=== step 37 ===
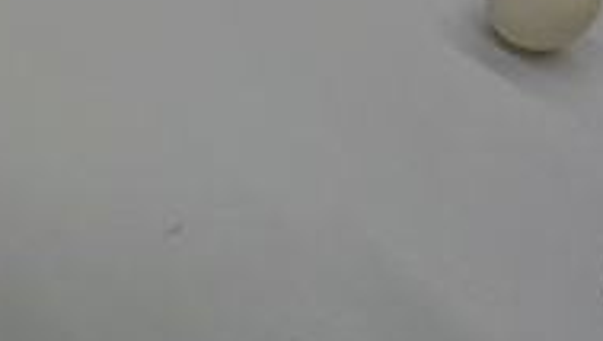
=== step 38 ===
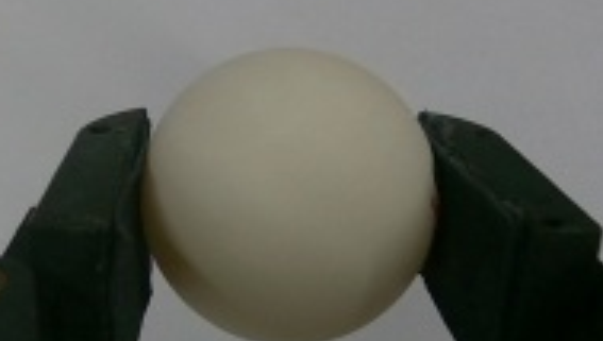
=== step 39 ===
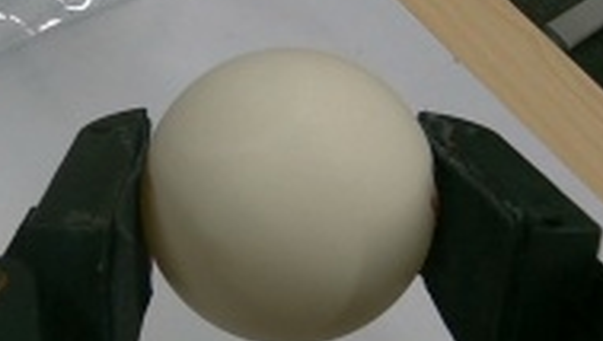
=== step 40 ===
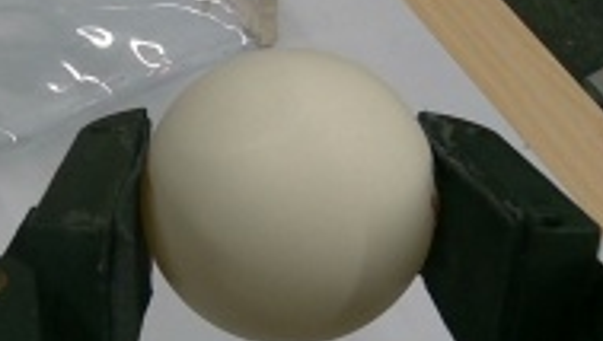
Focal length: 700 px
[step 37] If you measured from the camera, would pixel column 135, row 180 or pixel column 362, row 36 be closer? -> Comparing pixel column 135, row 180 with pixel column 362, row 36, the nearer to the camera is pixel column 135, row 180.
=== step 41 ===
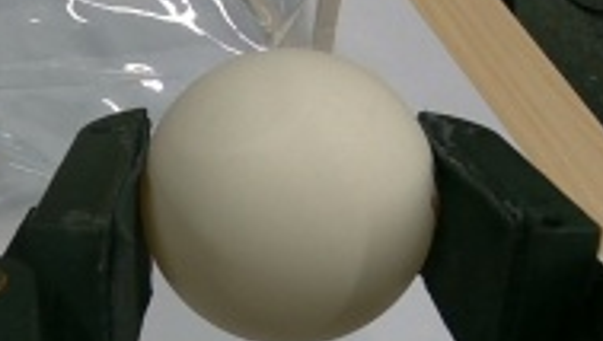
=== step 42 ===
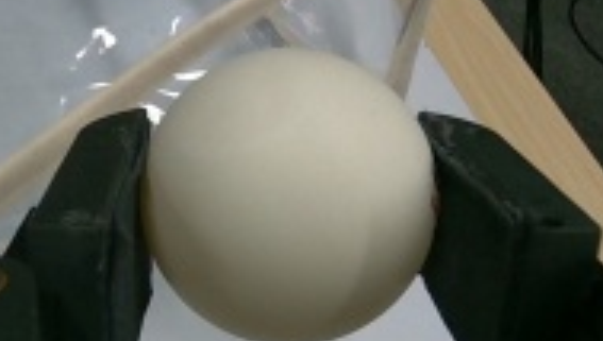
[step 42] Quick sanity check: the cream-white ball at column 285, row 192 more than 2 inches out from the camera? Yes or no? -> yes
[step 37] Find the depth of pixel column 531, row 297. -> Pixel column 531, row 297 lies at roughly 7.4 inches from the camera.
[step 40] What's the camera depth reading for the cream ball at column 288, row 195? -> The estimated depth of the cream ball at column 288, row 195 from the camera is 3.2 inches.
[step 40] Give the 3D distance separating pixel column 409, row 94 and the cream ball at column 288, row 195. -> Measured point to point, pixel column 409, row 94 and the cream ball at column 288, row 195 are 12.8 inches apart.
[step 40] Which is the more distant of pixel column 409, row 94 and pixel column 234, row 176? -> Between pixel column 409, row 94 and pixel column 234, row 176, the greater distance from the camera belongs to pixel column 409, row 94.
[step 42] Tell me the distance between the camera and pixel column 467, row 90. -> The depth at pixel column 467, row 90 is 19.0 inches.
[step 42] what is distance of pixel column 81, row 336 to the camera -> The distance from the camera to pixel column 81, row 336 is 2.8 inches.
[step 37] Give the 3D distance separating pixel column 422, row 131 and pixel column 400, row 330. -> A string stretched from pixel column 422, row 131 to pixel column 400, row 330 would measure 2.9 inches.
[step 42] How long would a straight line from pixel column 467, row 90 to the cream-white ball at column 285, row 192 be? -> Pixel column 467, row 90 and the cream-white ball at column 285, row 192 are 16.6 inches apart.
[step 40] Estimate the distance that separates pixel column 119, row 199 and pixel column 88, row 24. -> The 3D distance between pixel column 119, row 199 and pixel column 88, row 24 comes to 11.7 inches.
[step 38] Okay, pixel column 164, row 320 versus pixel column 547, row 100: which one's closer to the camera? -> Out of pixel column 164, row 320 and pixel column 547, row 100, closest to the camera is pixel column 164, row 320.
